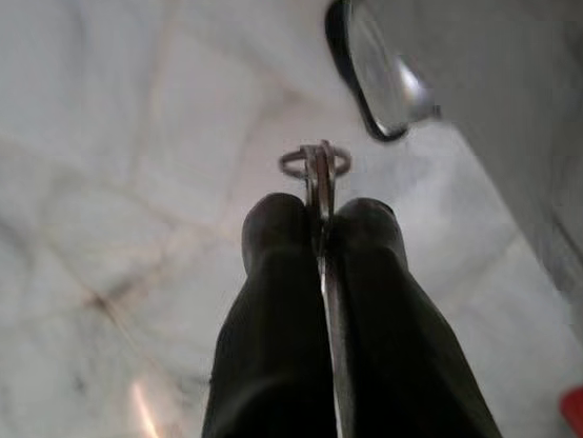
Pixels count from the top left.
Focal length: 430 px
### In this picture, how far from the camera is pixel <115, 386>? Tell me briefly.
From the lens, pixel <115, 386> is about 82.2 cm away.

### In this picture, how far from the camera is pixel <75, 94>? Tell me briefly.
From the lens, pixel <75, 94> is about 58.4 cm away.

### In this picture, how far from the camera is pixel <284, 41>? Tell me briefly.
From the lens, pixel <284, 41> is about 53.5 cm away.

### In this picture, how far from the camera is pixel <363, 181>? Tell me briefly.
From the lens, pixel <363, 181> is about 60.4 cm away.

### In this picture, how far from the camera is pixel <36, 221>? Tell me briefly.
From the lens, pixel <36, 221> is about 68.2 cm away.

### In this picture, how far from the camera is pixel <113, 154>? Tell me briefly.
From the lens, pixel <113, 154> is about 61.3 cm away.

